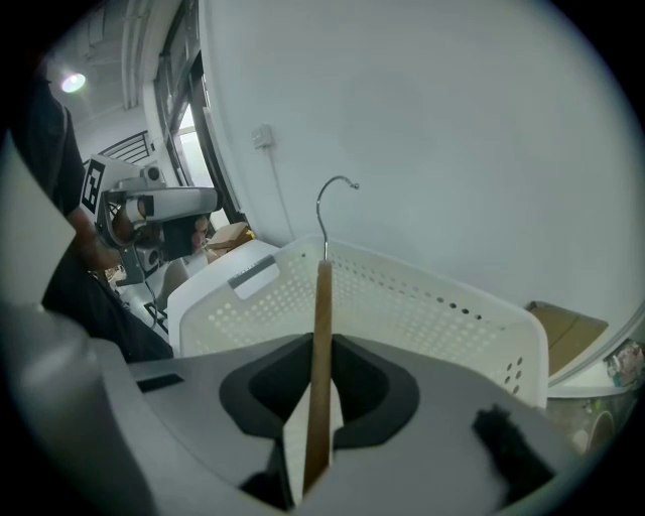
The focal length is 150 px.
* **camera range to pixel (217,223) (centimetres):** 189.5
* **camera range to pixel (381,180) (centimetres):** 39.9
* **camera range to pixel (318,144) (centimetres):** 43.1
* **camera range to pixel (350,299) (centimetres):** 30.0
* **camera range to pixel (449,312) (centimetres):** 15.6
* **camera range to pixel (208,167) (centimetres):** 125.0
